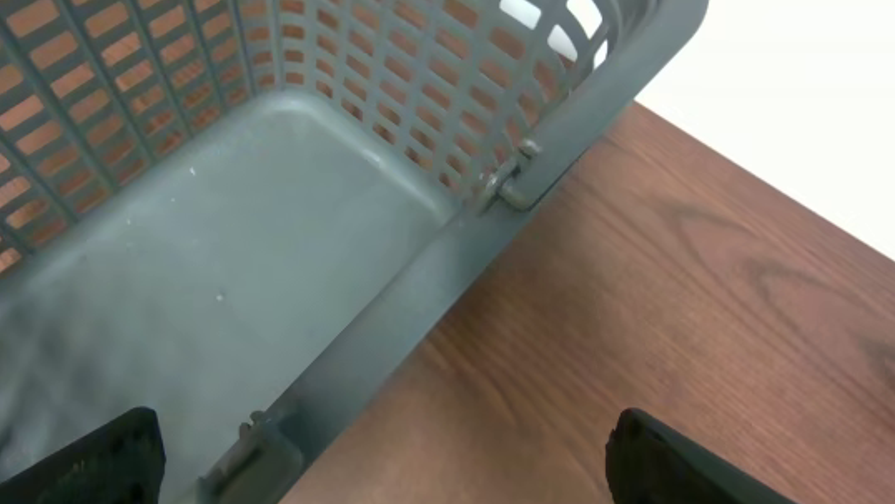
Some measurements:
Operator: Please say if the grey basket located at (345,163) is on the left or right of the tool.
[a] right
[b] left
Robot: [b]
Operator: Going 16 cm along the direction the fingers point: short of the grey basket located at (345,163) still?
[a] No
[b] Yes
Robot: [b]
